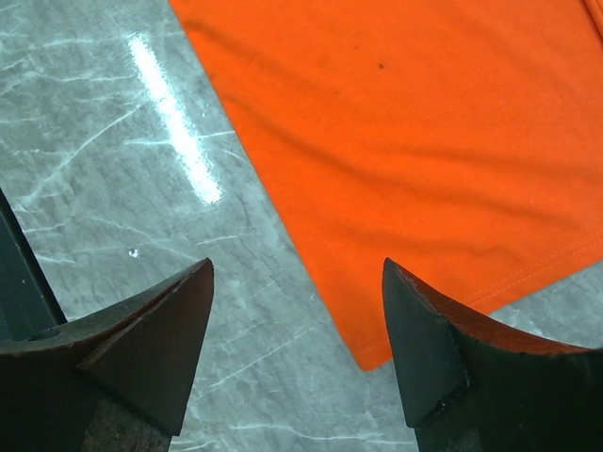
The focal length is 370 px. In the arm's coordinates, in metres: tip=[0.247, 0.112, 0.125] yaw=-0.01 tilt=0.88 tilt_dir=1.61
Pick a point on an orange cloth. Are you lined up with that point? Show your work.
Orange cloth: pixel (424, 134)
Spot straight below the gripper: (313, 249)
Error right in the picture: about 0.077 m
Error up in the picture: about 0.081 m
Picture right, in the arm's axes = (cos(yaw), sin(yaw)) = (cos(-0.01), sin(-0.01)) = (1.000, -0.010)
Picture up, in the arm's axes = (-sin(yaw), cos(yaw)) = (0.010, 1.000)
Move = error right * picture right + error up * picture up = 0.077 * (1.000, -0.010) + 0.081 * (0.010, 1.000) = (0.078, 0.080) m
New position = tip + move = (0.247, 0.112) + (0.078, 0.080) = (0.325, 0.192) m
Distance to move = sqrt(0.078^2 + 0.080^2) = 0.112 m
Lined up (within 0.02 m)? 0.112 >= 0.02, so no
